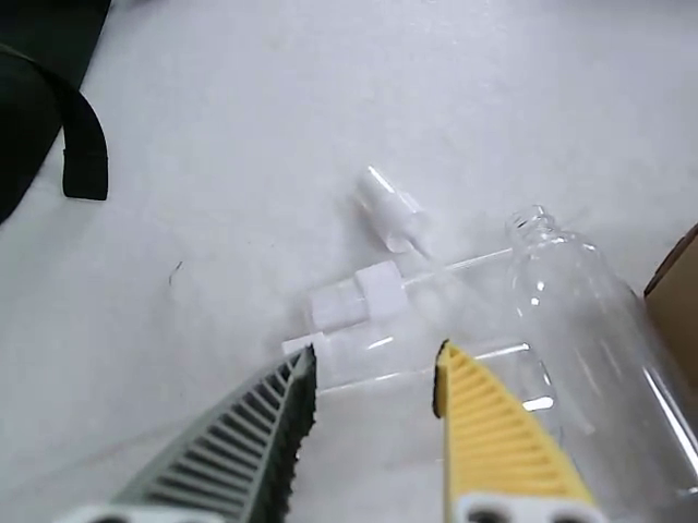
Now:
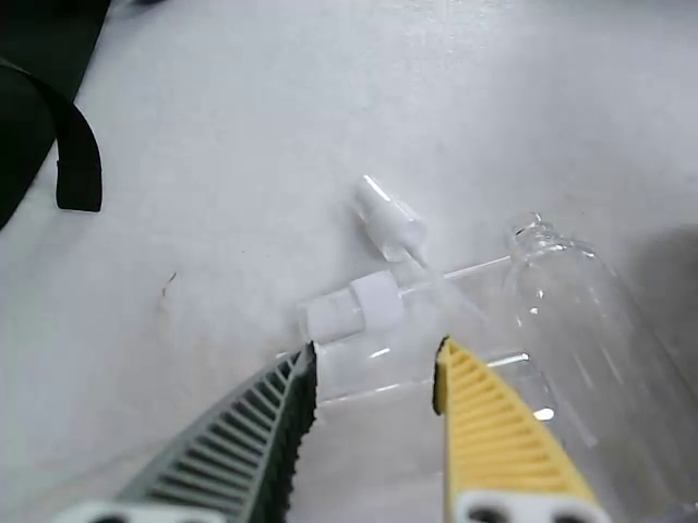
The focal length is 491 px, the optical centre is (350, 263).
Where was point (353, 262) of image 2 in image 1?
[357, 251]
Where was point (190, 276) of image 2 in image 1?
[196, 265]
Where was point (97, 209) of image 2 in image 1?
[103, 198]
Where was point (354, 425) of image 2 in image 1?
[358, 412]
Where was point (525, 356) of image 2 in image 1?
[525, 346]
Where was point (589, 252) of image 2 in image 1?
[590, 245]
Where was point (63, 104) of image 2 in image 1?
[69, 91]
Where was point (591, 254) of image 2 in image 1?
[592, 247]
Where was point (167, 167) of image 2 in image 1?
[172, 156]
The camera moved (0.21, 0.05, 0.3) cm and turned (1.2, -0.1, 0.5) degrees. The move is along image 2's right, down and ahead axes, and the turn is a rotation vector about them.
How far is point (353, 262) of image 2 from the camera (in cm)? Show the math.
Same point in image 1: (357, 251)
Lens distortion: small
Corrected for the turn = (357, 251) rotated by (-1.2, 0.1, -0.5) degrees = (358, 261)
Shift in x = 358 − 353 = 5 px, too small to triangulate
Depth ≈ 23.0 cm
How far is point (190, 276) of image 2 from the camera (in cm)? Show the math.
Same point in image 1: (196, 265)
Lens distortion: small
Corrected for the turn = (196, 265) rotated by (-1.2, 0.1, -0.5) degrees = (197, 277)
Shift in x = 197 − 190 = 7 px, too small to triangulate
Depth ≈ 23.3 cm
